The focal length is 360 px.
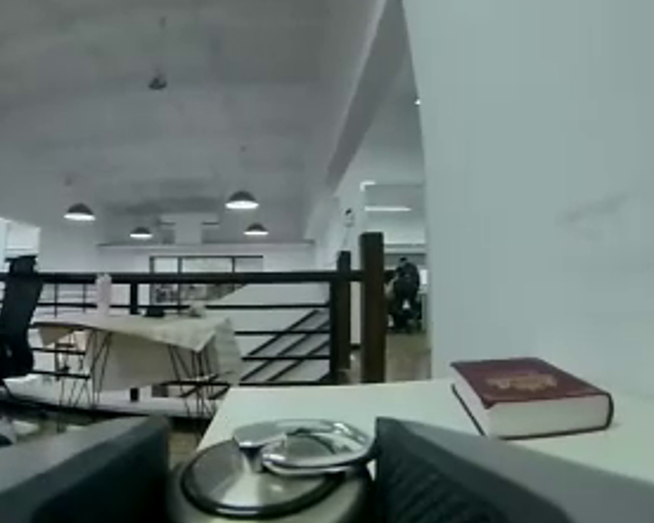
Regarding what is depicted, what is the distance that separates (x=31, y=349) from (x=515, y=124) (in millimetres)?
2797

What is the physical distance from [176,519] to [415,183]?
17.487 feet

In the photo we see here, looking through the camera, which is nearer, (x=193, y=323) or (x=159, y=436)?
(x=159, y=436)

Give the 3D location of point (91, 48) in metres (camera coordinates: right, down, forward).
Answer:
(-2.583, -2.420, 3.086)

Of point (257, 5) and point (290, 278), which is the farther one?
point (257, 5)

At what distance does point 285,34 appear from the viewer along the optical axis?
3488 millimetres

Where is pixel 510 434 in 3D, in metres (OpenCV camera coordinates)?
(0.213, 0.196, 0.375)

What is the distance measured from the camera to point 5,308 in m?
1.929

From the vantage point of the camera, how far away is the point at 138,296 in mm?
2343

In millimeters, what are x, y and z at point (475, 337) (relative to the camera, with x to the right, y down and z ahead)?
(409, 208, 962)

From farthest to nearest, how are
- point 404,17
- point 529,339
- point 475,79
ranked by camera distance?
point 404,17
point 475,79
point 529,339

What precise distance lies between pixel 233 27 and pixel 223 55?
49.0 cm

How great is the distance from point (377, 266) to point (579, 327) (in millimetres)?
1891

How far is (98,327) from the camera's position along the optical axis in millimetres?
1737

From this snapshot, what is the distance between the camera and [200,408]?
2.175 metres

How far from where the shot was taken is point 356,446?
3.49 inches

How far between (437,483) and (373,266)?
2421 mm

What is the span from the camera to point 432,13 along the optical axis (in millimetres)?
1093

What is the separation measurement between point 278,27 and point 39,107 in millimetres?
3565

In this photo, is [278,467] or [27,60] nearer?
[278,467]

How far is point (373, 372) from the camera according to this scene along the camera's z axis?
247.8 centimetres

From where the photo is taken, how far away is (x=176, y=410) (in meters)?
2.223

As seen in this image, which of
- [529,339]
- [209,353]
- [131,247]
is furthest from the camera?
[131,247]
